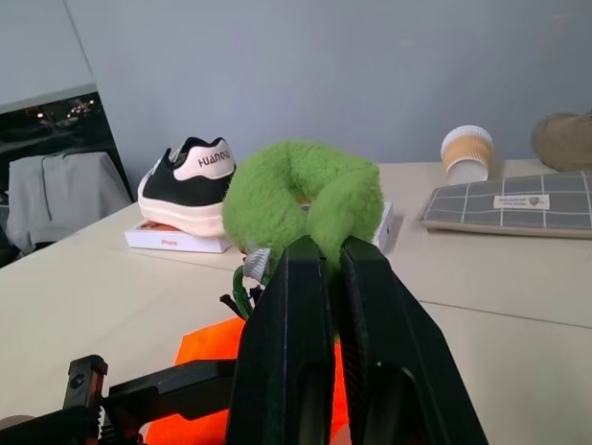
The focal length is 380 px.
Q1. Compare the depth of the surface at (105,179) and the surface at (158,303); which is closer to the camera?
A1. Should be the surface at (158,303).

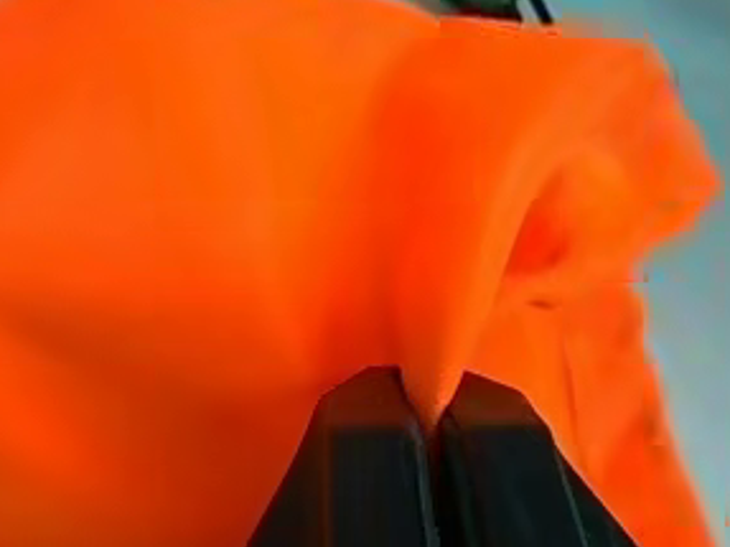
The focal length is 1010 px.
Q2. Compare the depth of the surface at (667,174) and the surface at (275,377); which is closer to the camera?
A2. Should be the surface at (275,377).

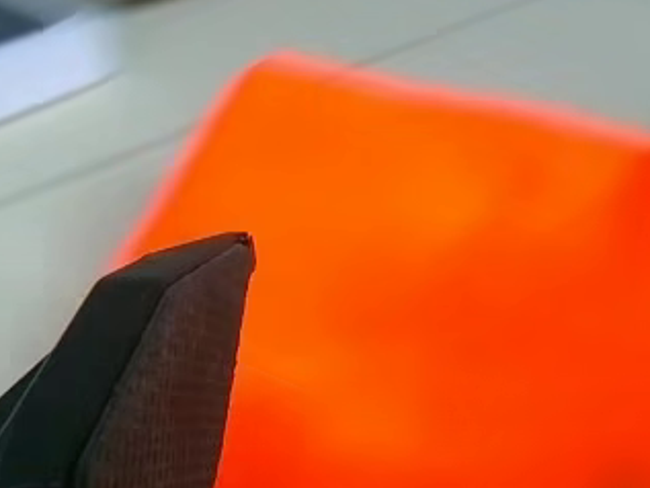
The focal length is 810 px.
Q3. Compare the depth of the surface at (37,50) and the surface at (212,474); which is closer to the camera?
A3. Should be the surface at (212,474).

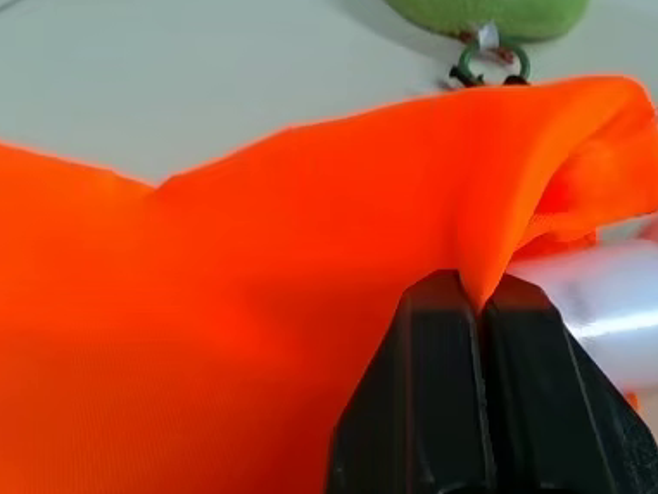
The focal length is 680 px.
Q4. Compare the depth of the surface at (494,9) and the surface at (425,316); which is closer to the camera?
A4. Should be the surface at (425,316).

